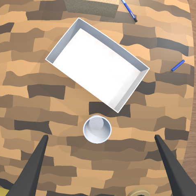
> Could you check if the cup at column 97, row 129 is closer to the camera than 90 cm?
Yep.
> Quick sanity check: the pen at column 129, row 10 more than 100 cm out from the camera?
Nope.
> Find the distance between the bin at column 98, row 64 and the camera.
45.8 cm.
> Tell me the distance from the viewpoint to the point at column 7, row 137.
45.9 cm.
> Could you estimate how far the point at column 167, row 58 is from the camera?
47.0 cm.
